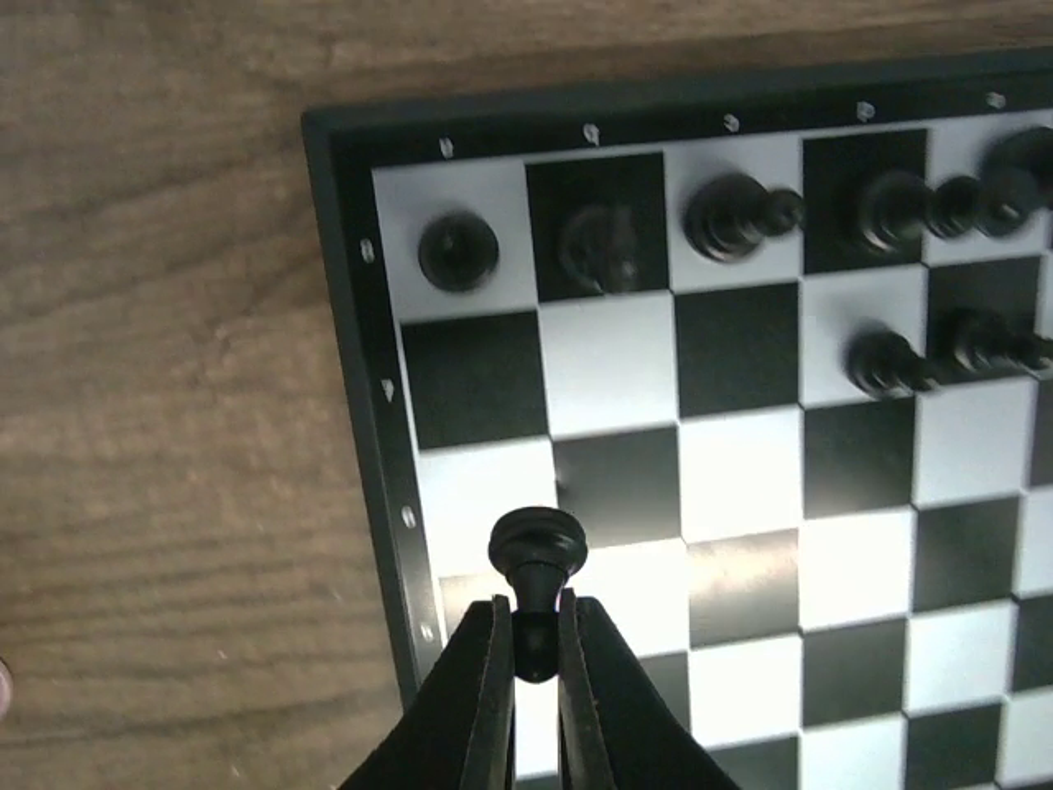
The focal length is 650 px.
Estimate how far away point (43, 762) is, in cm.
17.9
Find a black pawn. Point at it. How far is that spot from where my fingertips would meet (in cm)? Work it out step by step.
Where the fingertips would meet: pixel (537, 635), depth ≈ 9.5 cm
Black pawn: pixel (882, 362), depth ≈ 15.1 cm
Ahead = object depth - fingertip depth = 15.1 - 9.5 = 5.6 cm
Right of the fingertips ≈ 8.2 cm
Down from the fingertips ≈ -4.4 cm
Total distance = sqrt(ahead^2 + right^2 + down^2) = sqrt(5.6^2 + 8.2^2 + (-4.4)^2) = 10.9 cm
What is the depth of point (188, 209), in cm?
15.1
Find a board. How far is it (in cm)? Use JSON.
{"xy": [820, 563], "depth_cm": 17.1}
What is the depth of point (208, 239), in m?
0.153
